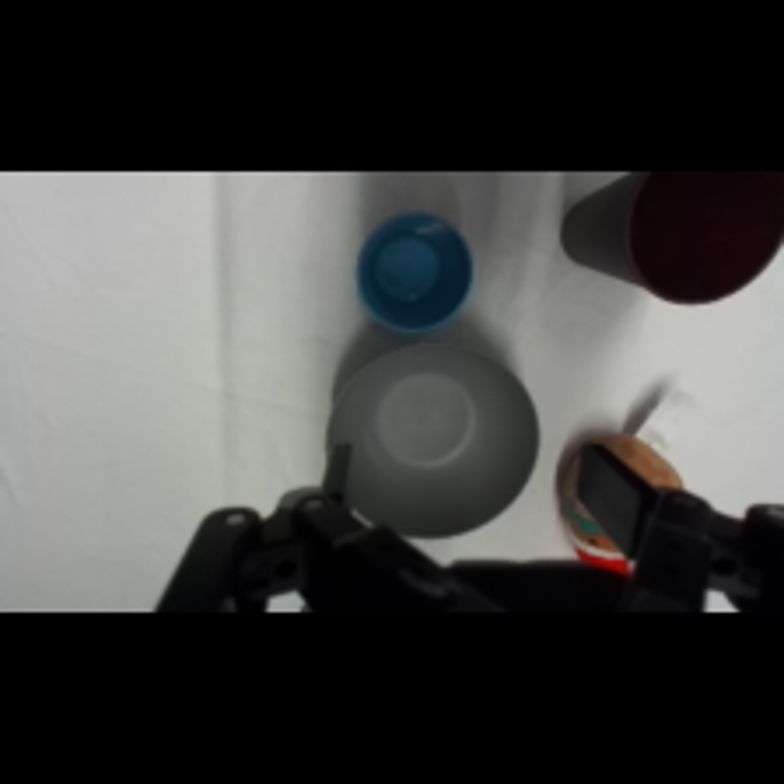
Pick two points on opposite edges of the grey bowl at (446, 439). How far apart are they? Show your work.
Real size ≈ 16.8 cm
Edge pixels: (434, 348), (434, 537)
Size in pixels = 537 - 348 = 189 px
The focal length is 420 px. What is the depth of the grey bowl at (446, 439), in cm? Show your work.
Distance = focal length * real size / size in pixels = 420 * 16.8 / 189 = 37.3 cm
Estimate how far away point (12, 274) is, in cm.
36.5
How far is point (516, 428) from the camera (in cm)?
36.5
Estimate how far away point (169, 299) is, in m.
0.372
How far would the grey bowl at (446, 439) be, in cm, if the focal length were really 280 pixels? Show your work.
Distance = focal length * real size / size in pixels = 280 * 16.8 / 189 = 24.9 cm
